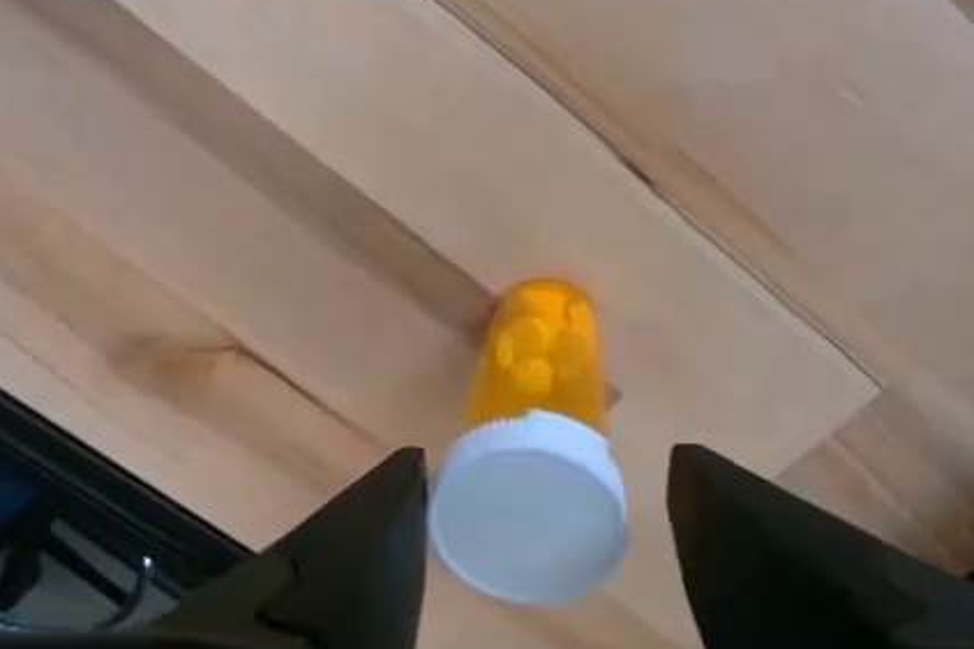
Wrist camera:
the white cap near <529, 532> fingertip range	17 millimetres.
